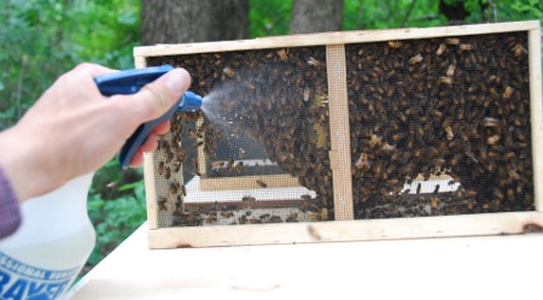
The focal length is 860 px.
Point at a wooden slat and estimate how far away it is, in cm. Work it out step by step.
Pixel: (333, 39)
Opposite edges: (134, 53), (536, 24)
Apparent size = sqrt((536 - 134)^2 + (53 - 24)^2) = 403 px
True size: about 41.7 cm
Depth = focal length * true size / apparent size = 860 * 41.7 / 403 = 89.0 cm
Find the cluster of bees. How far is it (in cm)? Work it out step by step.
Pixel: (386, 127)
Opposite edges: (173, 127), (527, 123)
Apparent size = sqrt((527 - 173)^2 + (127 - 123)^2) = 354 px
True size: about 37.2 cm
Depth = focal length * true size / apparent size = 860 * 37.2 / 354 = 90.4 cm
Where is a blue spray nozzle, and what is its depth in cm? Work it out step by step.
Pixel: (133, 87)
Opposite edges: (129, 164), (135, 69)
Apparent size = sqrt((135 - 129)^2 + (164 - 69)^2) = 95 px
True size: about 8.1 cm
Depth = focal length * true size / apparent size = 860 * 8.1 / 95 = 73.3 cm
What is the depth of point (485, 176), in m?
0.909
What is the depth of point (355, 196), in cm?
91.0
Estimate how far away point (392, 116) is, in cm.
90.4
